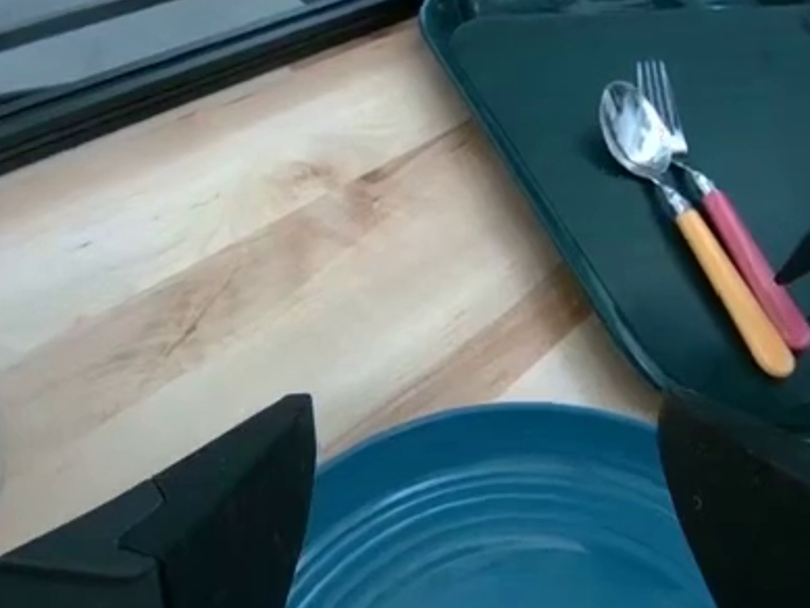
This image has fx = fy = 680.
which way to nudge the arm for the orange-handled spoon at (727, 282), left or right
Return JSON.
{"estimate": "right"}
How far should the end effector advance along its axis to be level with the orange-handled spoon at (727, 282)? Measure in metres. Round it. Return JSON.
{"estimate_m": 0.23}
